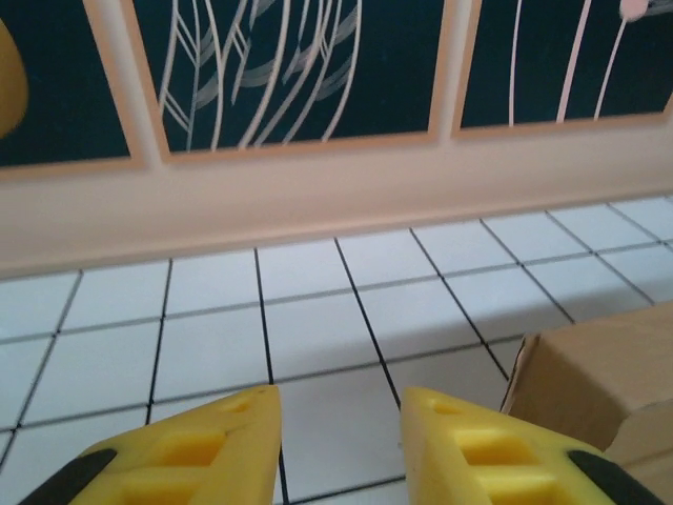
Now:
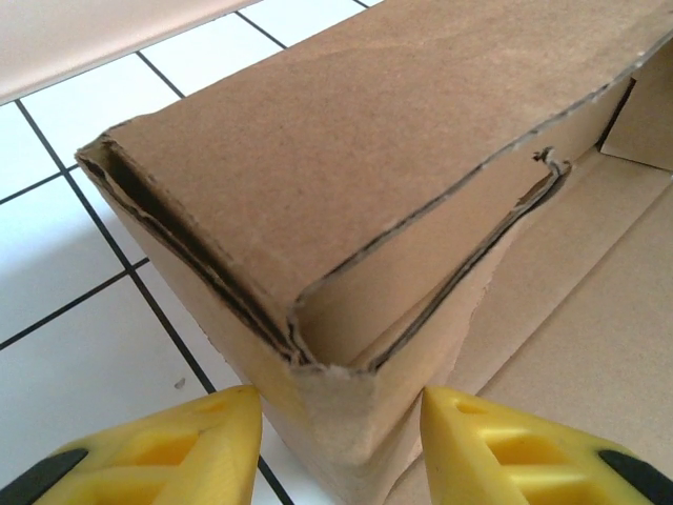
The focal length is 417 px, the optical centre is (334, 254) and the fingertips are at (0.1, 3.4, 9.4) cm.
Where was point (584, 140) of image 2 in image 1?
out of view
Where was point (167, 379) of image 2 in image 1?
[393, 438]
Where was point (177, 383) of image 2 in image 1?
[399, 442]
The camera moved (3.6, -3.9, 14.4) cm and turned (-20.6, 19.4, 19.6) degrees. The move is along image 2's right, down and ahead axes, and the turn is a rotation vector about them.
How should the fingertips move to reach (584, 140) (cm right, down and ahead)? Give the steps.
In image 1: out of view, so can't triangulate
Depth by eye ≈ 27.4 cm
Right of the camera ≈ 16.6 cm
Down from the camera ≈ -7.6 cm
From the fingertips = (right, down, depth) − fingertips = (16.6, -7.6, 27.4) − (0.1, 3.4, 9.4) = (16.5, -11.0, 18.0) cm
Is that point where the fingertips would close? no
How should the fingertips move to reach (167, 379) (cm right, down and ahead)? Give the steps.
In image 1: (393, 438)
Lens distortion: small
With the camera's turn undone = (393, 438) rotated by (20.6, -19.4, -19.6) degrees = (282, 274)
Parallax in x = 282 − 167 = 115 px
Pixels from centre = 282 − 334 = -52 px
Depth = (focal length × move right − pixels from centre × move ahead) / parallax = (417 × 3.6 − (-52) × 14.4) / 115 = (1501.2 − (-748.8)) / 115 = 2250 / 115 = 19.6 cm
Right of the camera = (x − centre x) × depth / focal length = (167 − 334) × 19.6 / 417 = -7.8 cm
Down from the camera = (y − centre y) × depth / focal length = (379 − 254) × 19.6 / 417 = 5.9 cm
From the fingertips = (right, down, depth) − fingertips = (-7.8, 5.9, 19.6) − (0.1, 3.4, 9.4) = (-7.9, 2.5, 10.2) cm
Is that point where the fingertips would close? no
